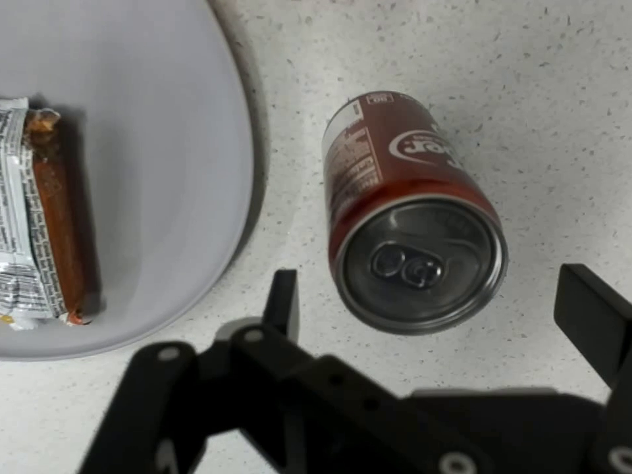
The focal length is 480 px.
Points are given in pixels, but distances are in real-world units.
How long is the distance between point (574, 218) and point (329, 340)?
161mm

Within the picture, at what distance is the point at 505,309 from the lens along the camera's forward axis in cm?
29.7

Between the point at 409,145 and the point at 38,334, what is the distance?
0.243 m

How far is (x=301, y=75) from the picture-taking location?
217 millimetres

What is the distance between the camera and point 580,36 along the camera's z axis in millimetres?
209

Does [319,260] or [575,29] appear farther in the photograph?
[319,260]

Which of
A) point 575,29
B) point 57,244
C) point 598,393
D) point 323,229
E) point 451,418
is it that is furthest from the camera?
point 598,393

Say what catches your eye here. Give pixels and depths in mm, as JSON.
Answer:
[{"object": "can", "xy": [408, 216], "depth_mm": 139}]

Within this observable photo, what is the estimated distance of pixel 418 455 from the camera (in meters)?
0.070

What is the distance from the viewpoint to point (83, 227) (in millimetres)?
254

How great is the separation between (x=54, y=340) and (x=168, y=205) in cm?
11.4

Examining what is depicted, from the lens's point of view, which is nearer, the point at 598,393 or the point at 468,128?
the point at 468,128

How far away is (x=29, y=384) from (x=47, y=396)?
15 millimetres

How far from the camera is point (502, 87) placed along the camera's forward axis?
0.221 meters

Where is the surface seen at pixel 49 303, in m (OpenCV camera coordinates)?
(-0.134, 0.034, 0.249)

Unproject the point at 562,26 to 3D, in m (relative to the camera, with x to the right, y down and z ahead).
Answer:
(0.109, -0.093, 0.207)

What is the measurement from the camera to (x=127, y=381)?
0.098 meters

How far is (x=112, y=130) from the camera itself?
0.740 ft
